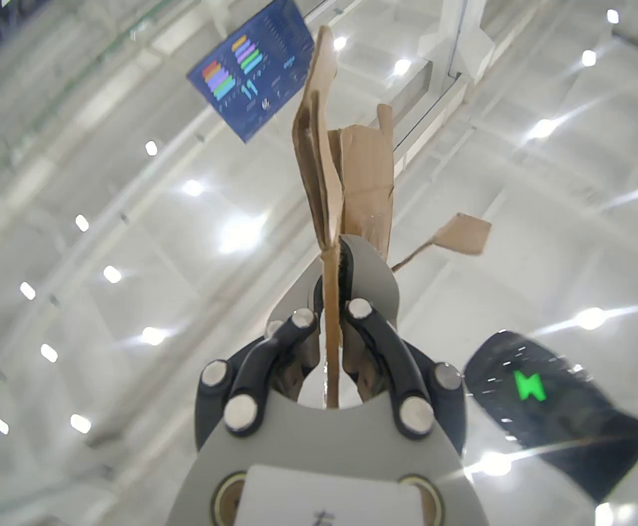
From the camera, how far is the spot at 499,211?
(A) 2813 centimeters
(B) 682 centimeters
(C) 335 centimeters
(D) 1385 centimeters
(C) 335 centimeters
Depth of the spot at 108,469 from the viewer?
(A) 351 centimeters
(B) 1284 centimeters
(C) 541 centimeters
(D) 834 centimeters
(A) 351 centimeters
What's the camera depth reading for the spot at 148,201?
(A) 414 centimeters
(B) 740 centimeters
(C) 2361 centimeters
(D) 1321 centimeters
(A) 414 centimeters
